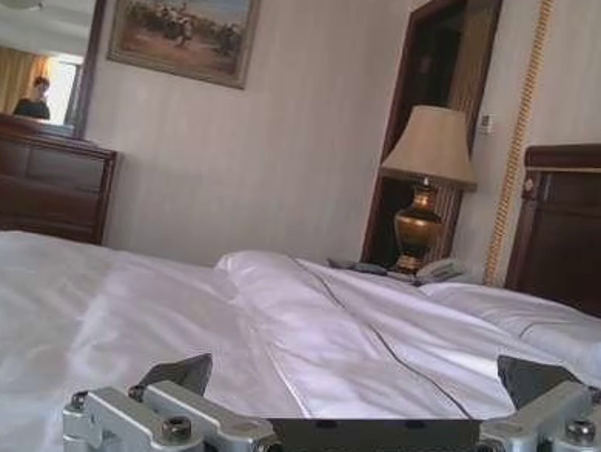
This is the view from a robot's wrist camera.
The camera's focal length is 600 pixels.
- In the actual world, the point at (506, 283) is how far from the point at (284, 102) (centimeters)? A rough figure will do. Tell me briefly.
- About 205 centimeters apart.
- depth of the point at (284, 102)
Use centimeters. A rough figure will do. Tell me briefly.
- Roughly 377 centimeters.
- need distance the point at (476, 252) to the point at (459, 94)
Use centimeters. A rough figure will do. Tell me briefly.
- I get 85 centimeters.
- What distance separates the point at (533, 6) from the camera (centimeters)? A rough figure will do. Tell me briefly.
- 246 centimeters or so.
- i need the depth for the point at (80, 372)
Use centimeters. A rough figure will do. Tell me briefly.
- About 73 centimeters.
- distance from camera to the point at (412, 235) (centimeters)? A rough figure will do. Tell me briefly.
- Around 260 centimeters.
